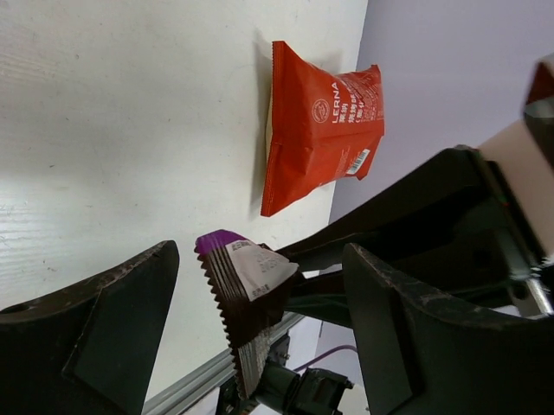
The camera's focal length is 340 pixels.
the spot at pixel column 137, row 74 → the purple bar @ column 247, row 285 length ... 0.19 m
the spot at pixel column 419, row 309 distance to camera ... 0.07 m
the spot at pixel column 301, row 225–the red-orange chip bag @ column 316, row 121 distance ... 0.23 m
point-to-point distance the spot at pixel column 167, row 232–the spot at pixel column 419, row 309 ... 0.26 m
distance between the spot at pixel column 127, row 214 and the spot at pixel column 130, row 372 ... 0.18 m
distance camera to the red-orange chip bag @ column 316, row 121 ... 0.38 m
